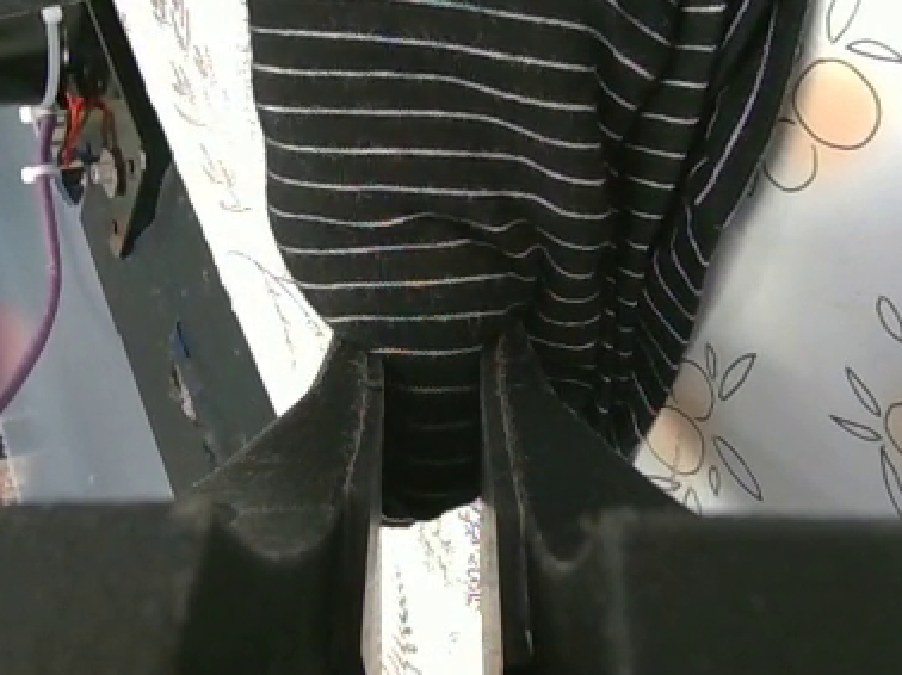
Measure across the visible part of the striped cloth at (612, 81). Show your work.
True size ≈ 7.2 cm
Edges: (270, 183), (801, 25)
Size in the image = √((801 - 270)² + (183 - 25)²) = 554 px
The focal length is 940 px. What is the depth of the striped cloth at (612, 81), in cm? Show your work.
Depth = focal length × true size / size in the image = 940 × 7.2 / 554 = 12.2 cm
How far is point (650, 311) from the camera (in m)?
0.143
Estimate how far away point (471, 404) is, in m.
0.126
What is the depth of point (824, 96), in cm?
12.2
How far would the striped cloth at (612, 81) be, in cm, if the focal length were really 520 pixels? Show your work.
Depth = focal length × true size / size in the image = 520 × 7.2 / 554 = 6.8 cm
